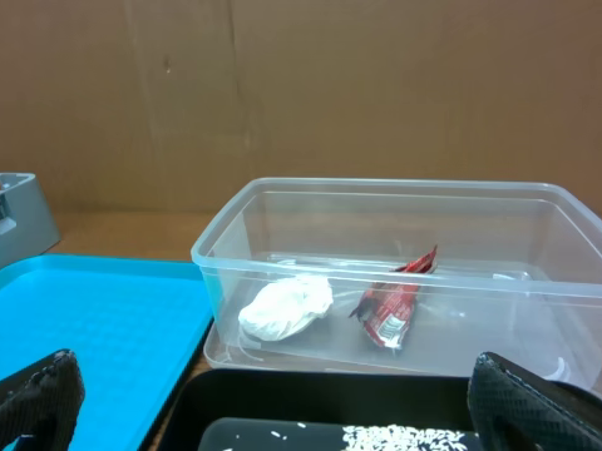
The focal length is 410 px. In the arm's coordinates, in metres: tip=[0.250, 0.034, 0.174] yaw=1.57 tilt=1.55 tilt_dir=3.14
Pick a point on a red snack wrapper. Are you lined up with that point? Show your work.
Red snack wrapper: at (384, 311)
Spot straight below the gripper: below the image
Offset right in the image ≈ 0.073 m
Offset up in the image ≈ 0.173 m
Image right, in the arm's axes = (cos(yaw), sin(yaw)) = (cos(1.57), sin(1.57)) = (0.001, 1.000)
Image up, in the arm's axes = (-sin(yaw), cos(yaw)) = (-1.000, 0.001)
Move = offset right · image right + offset up · image up = 0.073 · (0.001, 1.000) + 0.173 · (-1.000, 0.001) = (-0.173, 0.073) m
Goal = tip + move = (0.250, 0.034) + (-0.173, 0.073) = (0.077, 0.107) m
Length of the move = √((-0.173)² + 0.073²) = 0.188 m
Lined up (within 0.02 m)? 0.188 ≥ 0.02, so no
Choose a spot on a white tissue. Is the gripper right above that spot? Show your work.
White tissue: at (292, 301)
Spot straight below the gripper: below the image
Offset right in the image ≈ 0.006 m
Offset up in the image ≈ 0.224 m
Image right, in the arm's axes = (cos(yaw), sin(yaw)) = (cos(1.57), sin(1.57)) = (0.001, 1.000)
Image up, in the arm's axes = (-sin(yaw), cos(yaw)) = (-1.000, 0.001)
Move = offset right · image right + offset up · image up = 0.006 · (0.001, 1.000) + 0.224 · (-1.000, 0.001) = (-0.224, 0.006) m
Goal = tip + move = (0.250, 0.034) + (-0.224, 0.006) = (0.026, 0.040) m
Length of the move = √((-0.224)² + 0.006²) = 0.224 m
Lined up (within 0.02 m)? 0.224 ≥ 0.02, so no
